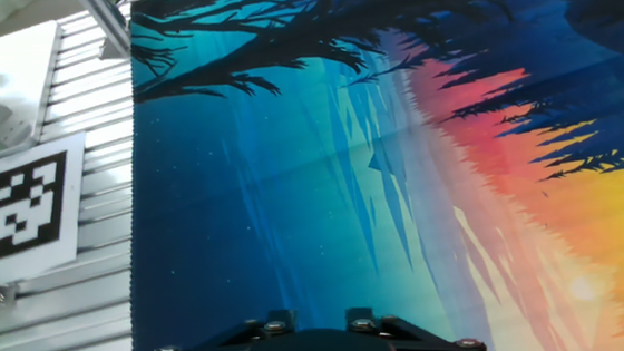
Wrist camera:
How far off is pixel <271, 9> from whoever took this picture? Measure in centimeters.
=> I'd say 78.7 centimeters.
How far off is pixel <308, 308> from whoever took this picture? Measure in centimeters.
=> I'd say 50.1 centimeters.
How far off is pixel <168, 36> from whoever took this picture? Measure in centimeters.
=> I'd say 81.3 centimeters.
How far off is pixel <2, 309> from whoever took this picture? Measure in centimeters.
=> I'd say 59.6 centimeters.
How far off is pixel <285, 10> from whoever took this picture? Measure in centimeters.
=> I'd say 77.6 centimeters.
How far off is pixel <85, 104> from whoever took this picture? Measure in centimeters.
=> I'd say 77.0 centimeters.
